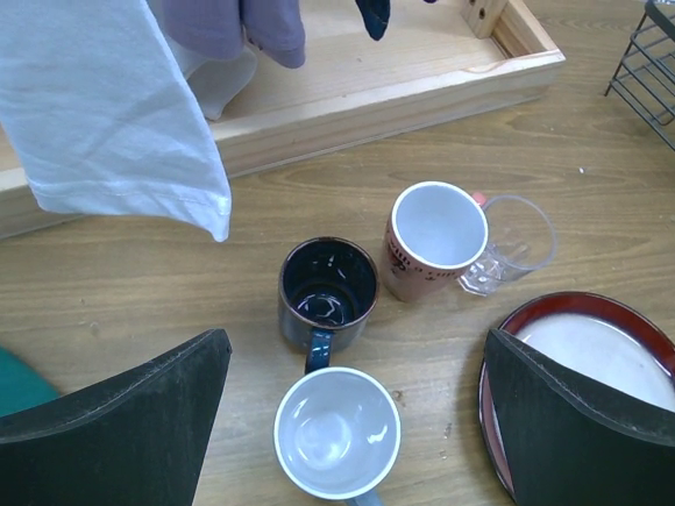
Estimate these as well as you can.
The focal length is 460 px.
The distance from the fingertips to the dark mug at pixel (327, 276) is 19.0 cm.
The fingertips would draw even with the pink mug at pixel (435, 237) after a forward move of 17.9 cm.
The side-to-side move that centers the gripper on the pink mug at pixel (435, 237) is 5.4 cm to the right.
